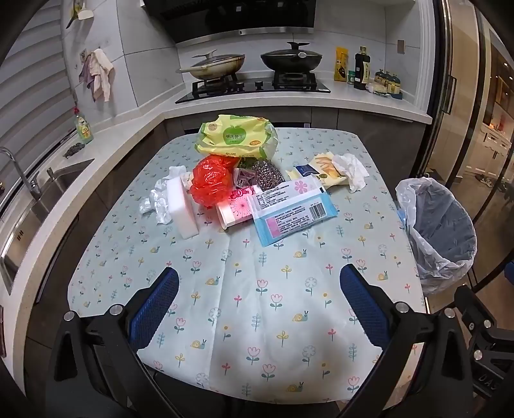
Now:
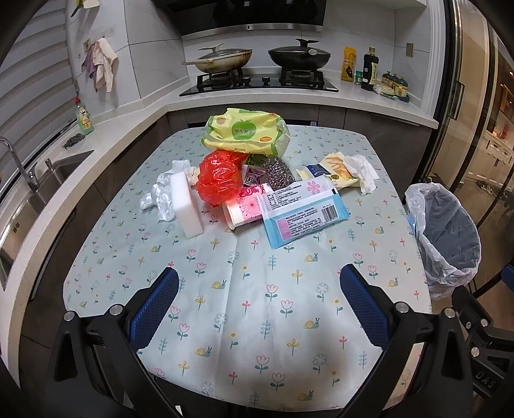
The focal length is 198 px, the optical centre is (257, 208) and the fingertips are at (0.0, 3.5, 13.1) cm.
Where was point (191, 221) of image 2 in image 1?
[186, 222]
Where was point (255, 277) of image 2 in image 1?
[246, 274]
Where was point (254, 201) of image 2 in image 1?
[244, 202]
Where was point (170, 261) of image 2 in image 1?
[168, 261]
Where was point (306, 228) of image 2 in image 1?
[295, 226]
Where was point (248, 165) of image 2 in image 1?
[239, 169]
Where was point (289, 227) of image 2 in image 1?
[278, 225]
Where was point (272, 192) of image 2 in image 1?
[261, 193]
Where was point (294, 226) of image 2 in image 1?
[282, 224]
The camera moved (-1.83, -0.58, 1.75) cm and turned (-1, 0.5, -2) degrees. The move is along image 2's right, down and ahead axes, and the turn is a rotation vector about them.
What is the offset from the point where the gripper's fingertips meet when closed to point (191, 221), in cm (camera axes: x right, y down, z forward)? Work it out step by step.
Match in image 1: (186, 222)
Lens distortion: small
With the camera's turn undone = (186, 222) rotated by (1, -0.5, 2) degrees = (184, 216)
Shift in x = 184 - 191 = -7 px, too small to triangulate
Depth ≈ 29.4 cm
Right of the camera ≈ -10.3 cm
Down from the camera ≈ 1.9 cm
Offset = (right, down, depth) - fingertips = (-10.3, 1.9, 29.4) - (0.0, 3.5, 13.1) = (-10.3, -1.6, 16.3) cm
Between the fingers? no
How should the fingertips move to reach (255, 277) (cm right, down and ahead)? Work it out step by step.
Match in image 1: (246, 274)
Lens distortion: small
With the camera's turn undone = (246, 274) rotated by (1, -0.5, 2) degrees = (242, 270)
Shift in x = 242 - 255 = -13 px
Pixels from centre = 242 - 257 = -15 px
Depth = (focal length * move right - pixels from centre * move ahead) / shift = (198 * (-1.83) - (-15) * 1.75) / (-13) = (-362.34 - (-26.25)) / (-13) = -336.09 / (-13) = 25.9 cm
Right of the camera ≈ -0.4 cm
Down from the camera ≈ 9.4 cm
Offset = (right, down, depth) - fingertips = (-0.4, 9.4, 25.9) - (0.0, 3.5, 13.1) = (-0.4, 5.9, 12.8) cm
Between the fingers? no
